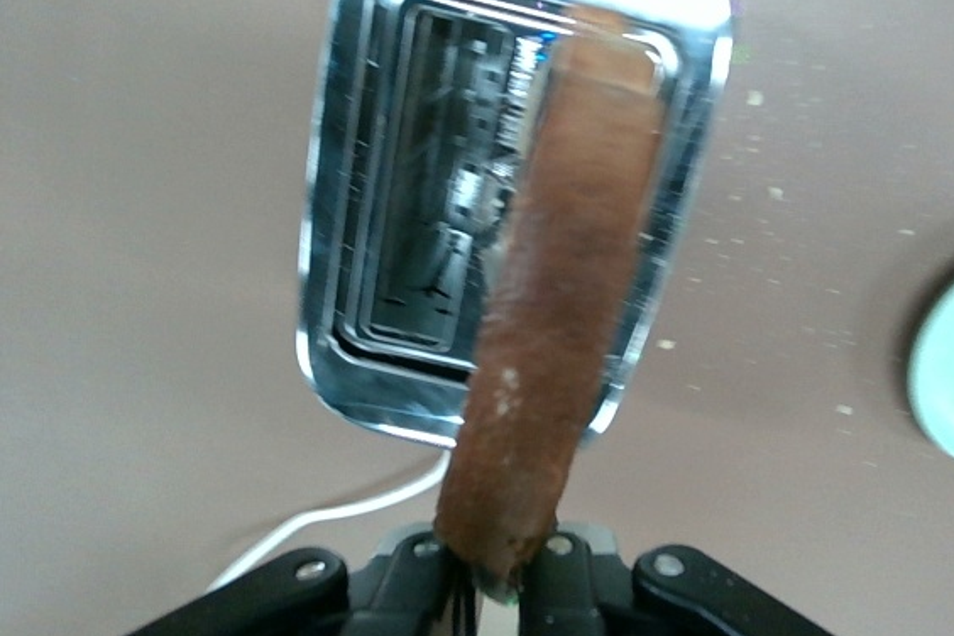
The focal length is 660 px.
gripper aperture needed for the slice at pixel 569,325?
0.7 inches
